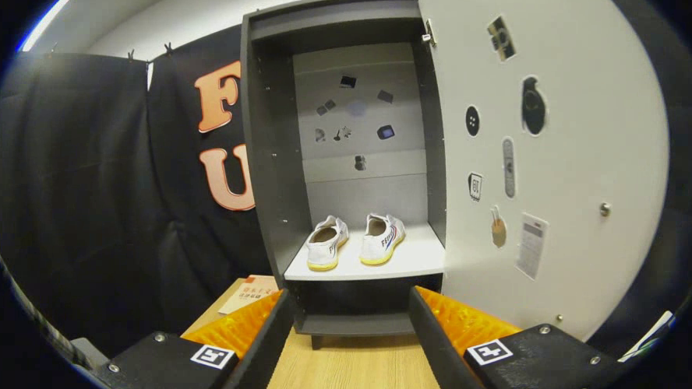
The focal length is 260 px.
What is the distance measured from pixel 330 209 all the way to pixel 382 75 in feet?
1.536

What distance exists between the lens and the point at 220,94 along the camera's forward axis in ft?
2.752

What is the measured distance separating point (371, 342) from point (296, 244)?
37.4 cm

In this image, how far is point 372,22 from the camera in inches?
15.79

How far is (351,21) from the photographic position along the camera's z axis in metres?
0.390

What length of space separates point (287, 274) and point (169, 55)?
1.249m

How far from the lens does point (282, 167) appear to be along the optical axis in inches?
21.99

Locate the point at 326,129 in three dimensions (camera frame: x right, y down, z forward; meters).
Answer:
(-0.055, -0.207, 0.688)

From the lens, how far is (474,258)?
0.306 meters

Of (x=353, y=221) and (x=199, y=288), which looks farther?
(x=199, y=288)

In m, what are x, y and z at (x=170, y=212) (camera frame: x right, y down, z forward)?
(-0.803, 0.098, 0.969)

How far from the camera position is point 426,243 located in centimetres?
56.1

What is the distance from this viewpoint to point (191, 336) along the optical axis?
82mm

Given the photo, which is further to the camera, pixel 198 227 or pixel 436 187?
pixel 198 227

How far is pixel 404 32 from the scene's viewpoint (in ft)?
1.569

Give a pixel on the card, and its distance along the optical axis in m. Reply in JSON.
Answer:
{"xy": [251, 292], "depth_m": 0.695}

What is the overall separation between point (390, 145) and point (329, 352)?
67.1cm

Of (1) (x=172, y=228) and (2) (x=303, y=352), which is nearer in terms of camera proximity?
(2) (x=303, y=352)
